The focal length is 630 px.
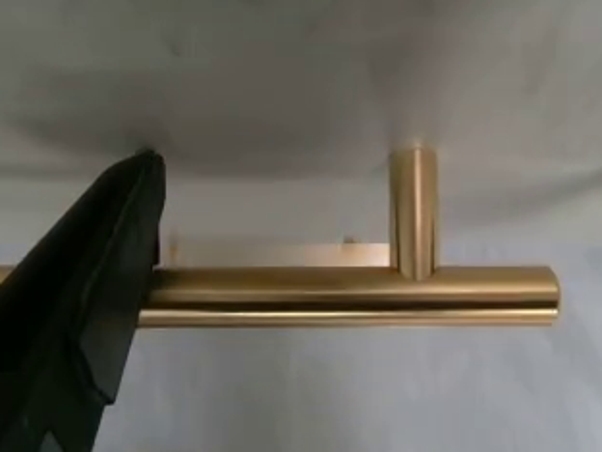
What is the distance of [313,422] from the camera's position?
48.1 cm

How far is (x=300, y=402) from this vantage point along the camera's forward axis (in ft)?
1.583

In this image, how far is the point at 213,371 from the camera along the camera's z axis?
0.486m

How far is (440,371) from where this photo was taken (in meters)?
0.480

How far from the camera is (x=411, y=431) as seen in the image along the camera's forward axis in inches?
18.79

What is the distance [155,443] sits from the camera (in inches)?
19.07

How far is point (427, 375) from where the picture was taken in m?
0.480

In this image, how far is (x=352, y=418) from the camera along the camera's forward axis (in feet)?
1.575

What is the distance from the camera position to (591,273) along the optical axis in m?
0.484
